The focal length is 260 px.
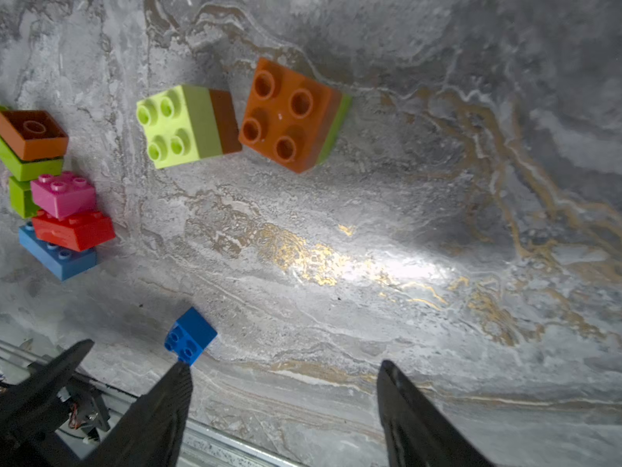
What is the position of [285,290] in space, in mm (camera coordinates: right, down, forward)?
(-19, 36, 177)

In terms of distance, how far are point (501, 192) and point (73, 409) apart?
0.57 metres

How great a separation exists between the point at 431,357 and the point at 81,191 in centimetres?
28.3

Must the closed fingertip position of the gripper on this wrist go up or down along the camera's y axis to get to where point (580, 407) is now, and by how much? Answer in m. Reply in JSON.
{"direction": "down", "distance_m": 0.029}

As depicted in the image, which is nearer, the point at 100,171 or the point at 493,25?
the point at 493,25

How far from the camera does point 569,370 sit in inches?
5.37

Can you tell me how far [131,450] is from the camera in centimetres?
5.8

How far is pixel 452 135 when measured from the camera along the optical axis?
11.9cm

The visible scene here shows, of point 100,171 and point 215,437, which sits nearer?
point 100,171

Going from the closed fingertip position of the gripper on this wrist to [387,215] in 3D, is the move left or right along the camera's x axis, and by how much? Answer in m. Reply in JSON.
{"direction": "right", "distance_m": 0.047}

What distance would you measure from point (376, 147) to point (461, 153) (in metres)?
0.04

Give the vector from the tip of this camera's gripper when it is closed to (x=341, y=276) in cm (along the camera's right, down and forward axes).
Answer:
(2.7, -2.5, 6.4)

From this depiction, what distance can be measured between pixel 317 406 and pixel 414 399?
0.15 metres

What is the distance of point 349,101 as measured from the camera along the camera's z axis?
124 millimetres

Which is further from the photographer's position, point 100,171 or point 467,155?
point 100,171

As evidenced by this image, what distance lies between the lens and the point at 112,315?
0.880 ft

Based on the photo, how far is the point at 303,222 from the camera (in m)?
0.16

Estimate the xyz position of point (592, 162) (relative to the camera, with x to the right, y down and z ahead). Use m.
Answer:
(0.105, -0.025, 0.109)

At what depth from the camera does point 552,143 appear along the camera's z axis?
0.11 meters

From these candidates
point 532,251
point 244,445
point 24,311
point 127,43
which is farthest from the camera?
point 24,311

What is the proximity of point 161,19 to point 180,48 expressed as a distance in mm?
19

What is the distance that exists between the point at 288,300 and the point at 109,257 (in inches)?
7.47

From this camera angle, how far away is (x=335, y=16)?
117 millimetres

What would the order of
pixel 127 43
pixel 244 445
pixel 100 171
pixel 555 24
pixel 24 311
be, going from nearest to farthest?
pixel 555 24 < pixel 127 43 < pixel 100 171 < pixel 244 445 < pixel 24 311

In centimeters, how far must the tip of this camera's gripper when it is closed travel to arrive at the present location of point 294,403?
13.9

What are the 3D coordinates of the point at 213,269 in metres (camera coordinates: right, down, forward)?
(-0.075, 0.025, 0.193)

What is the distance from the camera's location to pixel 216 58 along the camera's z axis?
140 millimetres
